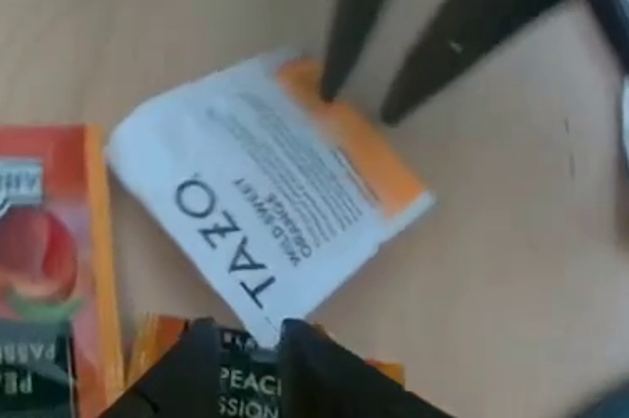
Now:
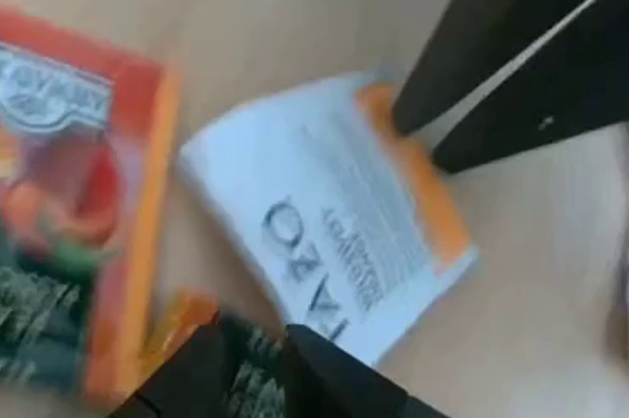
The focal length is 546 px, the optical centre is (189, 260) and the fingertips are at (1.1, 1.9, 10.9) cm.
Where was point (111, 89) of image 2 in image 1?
[41, 165]
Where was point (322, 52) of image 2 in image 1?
[231, 46]
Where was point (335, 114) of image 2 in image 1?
[245, 93]
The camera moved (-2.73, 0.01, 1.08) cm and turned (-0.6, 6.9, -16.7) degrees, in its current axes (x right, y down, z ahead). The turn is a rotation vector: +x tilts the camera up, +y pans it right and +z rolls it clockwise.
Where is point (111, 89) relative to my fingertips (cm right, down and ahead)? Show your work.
In image 1: (41, 165)
Lens distortion: small
Without the rotation = (41, 165) rotated by (0.6, -6.9, 16.7) degrees = (5, 106)
Shift in x = 5 − 111 = -106 px
Pixels from centre = 5 − 189 = -184 px
Depth = (focal length × move right − pixels from centre × move ahead) ÷ shift = (546 × (-2.73) − (-184) × 1.08) ÷ (-106) = (-1490.58 − (-198.72)) ÷ (-106) = -1291.86 ÷ (-106) = 12.2 cm
Right of the camera = (x − centre x) × depth ÷ focal length = (111 − 189) × 12.2 ÷ 546 = -1.7 cm
Down from the camera = (y − centre y) × depth ÷ focal length = (89 − 260) × 12.2 ÷ 546 = -3.8 cm
From the fingertips = (right, down, depth) − fingertips = (-1.7, -3.8, 12.2) − (1.1, 1.9, 10.9) = (-2.8, -5.7, 1.3) cm
Between the fingers? no
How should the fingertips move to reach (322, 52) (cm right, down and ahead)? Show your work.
In image 1: (231, 46)
Lens distortion: small
Without the rotation = (231, 46) rotated by (0.6, -6.9, 16.7) degrees = (226, 53)
Shift in x = 226 − 322 = -96 px
Pixels from centre = 226 − 189 = 37 px
Depth = (focal length × move right − pixels from centre × move ahead) ÷ shift = (546 × (-2.73) − 37 × 1.08) ÷ (-96) = (-1490.58 − 39.96) ÷ (-96) = -1530.54 ÷ (-96) = 15.9 cm
Right of the camera = (x − centre x) × depth ÷ focal length = (322 − 189) × 15.9 ÷ 546 = 3.9 cm
Down from the camera = (y − centre y) × depth ÷ focal length = (52 − 260) × 15.9 ÷ 546 = -6.1 cm
From the fingertips = (right, down, depth) − fingertips = (3.9, -6.1, 15.9) − (1.1, 1.9, 10.9) = (2.8, -8.0, 5.0) cm
Between the fingers? no
